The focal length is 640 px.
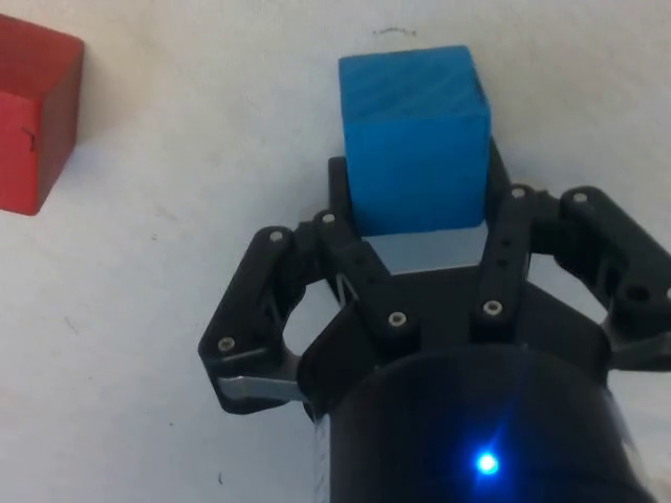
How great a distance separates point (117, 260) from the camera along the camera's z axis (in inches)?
12.29

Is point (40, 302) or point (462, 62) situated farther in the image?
point (40, 302)

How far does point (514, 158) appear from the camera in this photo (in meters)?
0.277

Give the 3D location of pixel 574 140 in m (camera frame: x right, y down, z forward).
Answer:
(0.100, -0.052, 0.272)

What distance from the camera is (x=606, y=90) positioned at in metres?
0.256

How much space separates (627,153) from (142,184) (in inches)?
8.31

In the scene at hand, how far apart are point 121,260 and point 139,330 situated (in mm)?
52

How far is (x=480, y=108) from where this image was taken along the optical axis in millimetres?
197

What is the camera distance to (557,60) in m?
0.247

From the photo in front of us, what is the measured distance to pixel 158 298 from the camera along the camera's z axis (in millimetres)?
331

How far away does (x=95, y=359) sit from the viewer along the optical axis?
0.363 meters

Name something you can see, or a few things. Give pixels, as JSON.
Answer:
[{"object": "blue cube", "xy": [415, 135]}]

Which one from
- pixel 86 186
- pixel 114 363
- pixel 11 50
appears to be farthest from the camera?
pixel 114 363

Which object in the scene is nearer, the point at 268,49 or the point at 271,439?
the point at 268,49

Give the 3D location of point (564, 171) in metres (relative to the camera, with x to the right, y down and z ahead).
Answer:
(0.100, -0.040, 0.282)

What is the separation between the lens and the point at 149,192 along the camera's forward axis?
0.935 feet

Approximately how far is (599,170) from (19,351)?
314mm

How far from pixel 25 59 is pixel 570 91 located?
0.662 ft
